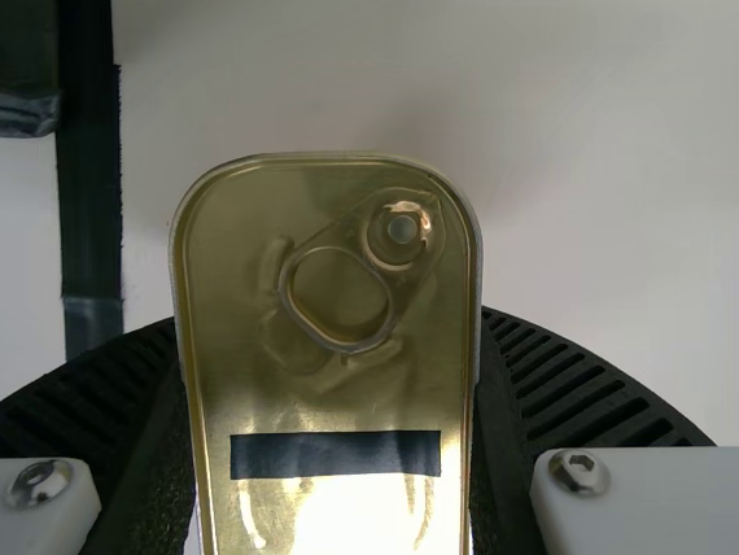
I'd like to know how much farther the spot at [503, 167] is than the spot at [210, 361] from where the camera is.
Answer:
8.0cm
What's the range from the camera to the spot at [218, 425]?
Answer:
9.1cm
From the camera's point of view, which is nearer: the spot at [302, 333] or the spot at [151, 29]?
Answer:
the spot at [302, 333]
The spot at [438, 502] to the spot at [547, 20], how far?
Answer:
15.0cm
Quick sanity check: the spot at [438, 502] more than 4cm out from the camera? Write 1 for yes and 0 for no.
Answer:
1
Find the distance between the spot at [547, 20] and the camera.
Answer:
16.3cm
